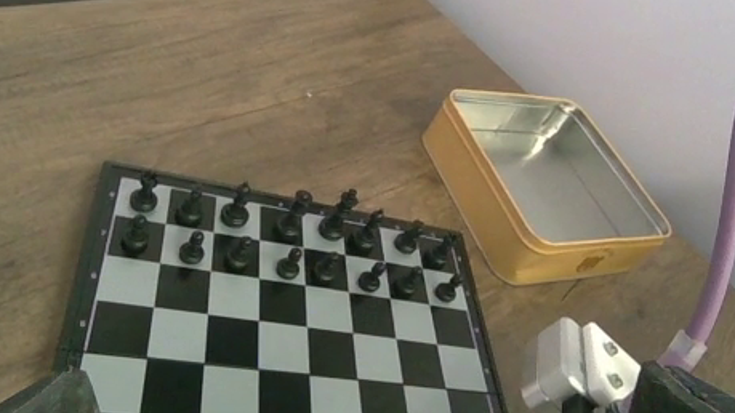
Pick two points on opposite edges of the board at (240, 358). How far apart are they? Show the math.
Actual size: about 27.7 cm
Endpoints: (56, 359), (490, 357)
Apparent size = sqrt((490 - 56)^2 + (359 - 357)^2) = 434 px
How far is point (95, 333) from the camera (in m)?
0.341
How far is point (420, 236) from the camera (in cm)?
50.1
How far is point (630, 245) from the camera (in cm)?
55.7
